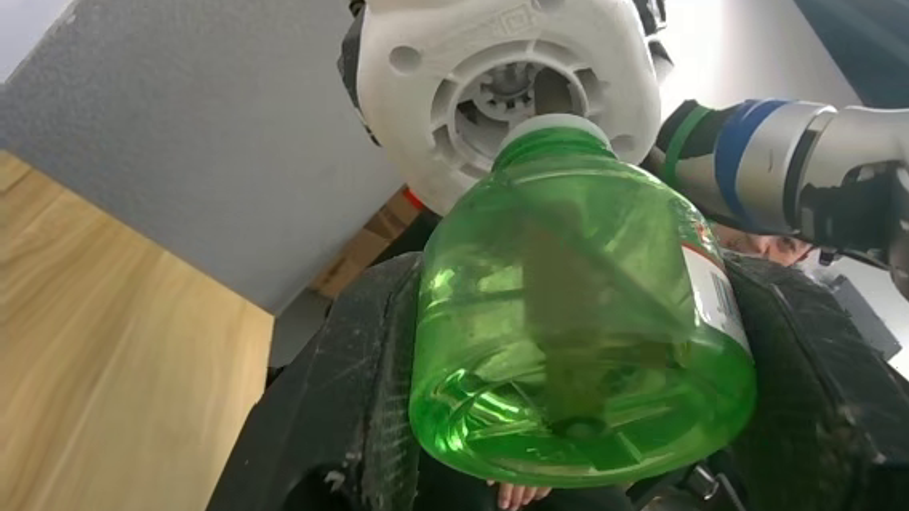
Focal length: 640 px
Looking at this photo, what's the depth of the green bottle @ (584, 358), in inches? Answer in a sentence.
Along the camera's viewing axis, the green bottle @ (584, 358) is 2.7 inches out.

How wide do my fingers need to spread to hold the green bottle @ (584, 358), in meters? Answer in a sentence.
The green bottle @ (584, 358) is approximately 0.040 meters in width.

